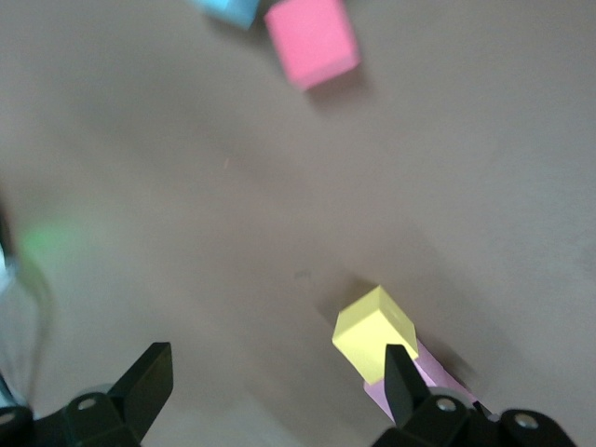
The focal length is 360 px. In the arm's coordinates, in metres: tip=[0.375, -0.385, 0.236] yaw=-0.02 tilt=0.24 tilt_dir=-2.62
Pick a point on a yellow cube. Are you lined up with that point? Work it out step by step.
Yellow cube: pixel (373, 323)
Going straight down, the gripper lands at: (337, 237)
Error right in the image: about 0.042 m
Error up in the image: about -0.068 m
Image right, in the arm's axes = (cos(yaw), sin(yaw)) = (cos(-0.02), sin(-0.02)) = (1.000, -0.020)
Image up, in the arm's axes = (-sin(yaw), cos(yaw)) = (0.020, 1.000)
Move = error right * image right + error up * image up = 0.042 * (1.000, -0.020) + (-0.068) * (0.020, 1.000) = (0.041, -0.069) m
Target = tip + move = (0.375, -0.385) + (0.041, -0.069) = (0.416, -0.454) m
Distance to move = sqrt(0.041^2 + (-0.069)^2) = 0.080 m
Lined up (within 0.02 m)? 0.080 >= 0.02, so no
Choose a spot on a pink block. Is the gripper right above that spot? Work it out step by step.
Pink block: pixel (311, 33)
Going straight down, the gripper lands at: (337, 237)
Error right in the image: about -0.015 m
Error up in the image: about 0.192 m
Image right, in the arm's axes = (cos(yaw), sin(yaw)) = (cos(-0.02), sin(-0.02)) = (1.000, -0.020)
Image up, in the arm's axes = (-sin(yaw), cos(yaw)) = (0.020, 1.000)
Move = error right * image right + error up * image up = -0.015 * (1.000, -0.020) + 0.192 * (0.020, 1.000) = (-0.011, 0.192) m
Target = tip + move = (0.375, -0.385) + (-0.011, 0.192) = (0.364, -0.193) m
Distance to move = sqrt((-0.011)^2 + 0.192^2) = 0.192 m
Lined up (within 0.02 m)? 0.192 >= 0.02, so no
